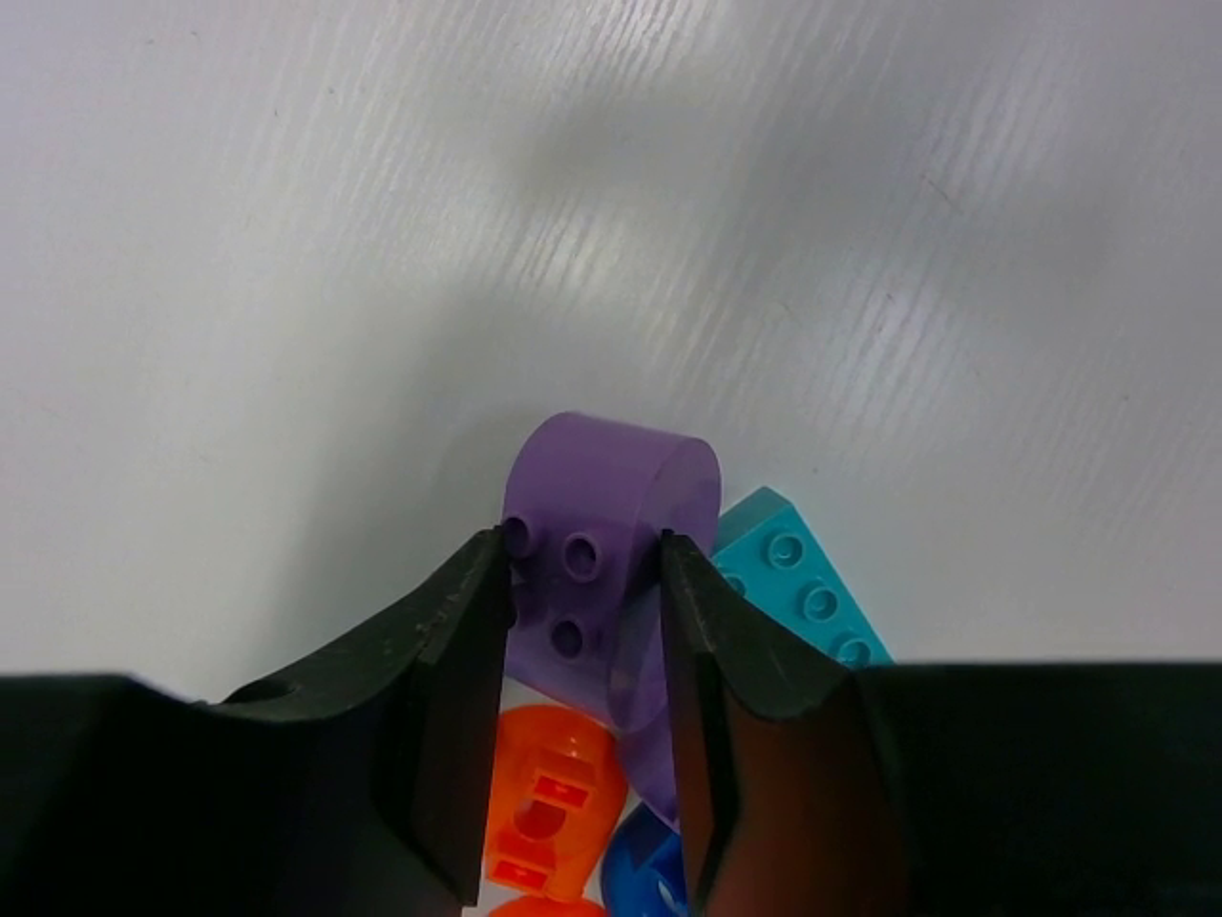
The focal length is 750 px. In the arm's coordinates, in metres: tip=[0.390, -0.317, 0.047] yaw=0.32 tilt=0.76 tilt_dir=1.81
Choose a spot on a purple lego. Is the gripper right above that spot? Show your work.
Purple lego: at (596, 488)
Going straight down, the gripper lands at: (584, 552)
Gap right in the image ≈ 0.002 m
Gap up in the image ≈ 0.013 m
Image right, in the arm's axes = (cos(yaw), sin(yaw)) = (cos(0.32), sin(0.32)) = (0.949, 0.315)
Image up, in the arm's axes = (-sin(yaw), cos(yaw)) = (-0.315, 0.949)
Move = gap right × image right + gap up × image up = 0.002 × (0.949, 0.315) + 0.013 × (-0.315, 0.949) = (-0.002, 0.013) m
New position = tip + move = (0.390, -0.317) + (-0.002, 0.013) = (0.388, -0.304) m
Distance to move = √((-0.002)² + 0.013²) = 0.013 m
Lined up (within 0.02 m)? 0.013 < 0.02, so yes
